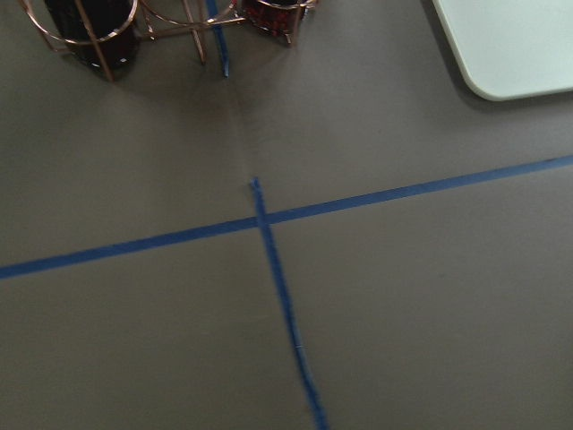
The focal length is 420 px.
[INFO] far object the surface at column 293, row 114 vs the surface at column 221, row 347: surface at column 293, row 114
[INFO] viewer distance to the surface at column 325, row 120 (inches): 16.0
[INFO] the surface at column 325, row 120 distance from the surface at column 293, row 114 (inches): 1.3
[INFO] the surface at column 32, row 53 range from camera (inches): 15.2
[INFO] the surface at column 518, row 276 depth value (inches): 15.1
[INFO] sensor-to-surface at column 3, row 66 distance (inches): 14.9
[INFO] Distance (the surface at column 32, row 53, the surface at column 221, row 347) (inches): 12.6
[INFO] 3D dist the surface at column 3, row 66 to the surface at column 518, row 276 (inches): 20.1
